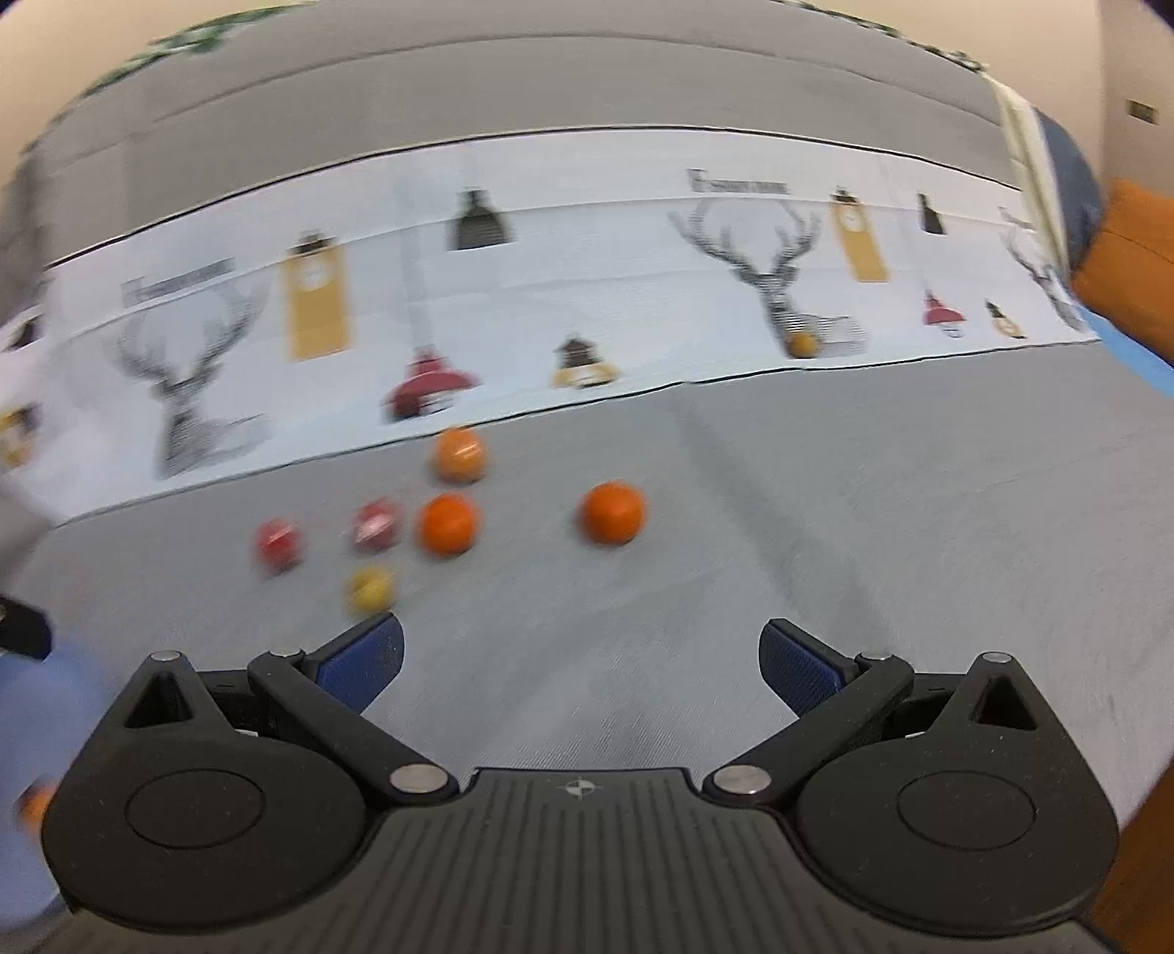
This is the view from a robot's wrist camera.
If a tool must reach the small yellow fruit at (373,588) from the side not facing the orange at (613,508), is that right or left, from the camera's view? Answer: Left
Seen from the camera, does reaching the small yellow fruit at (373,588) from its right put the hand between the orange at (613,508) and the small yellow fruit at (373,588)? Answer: Yes
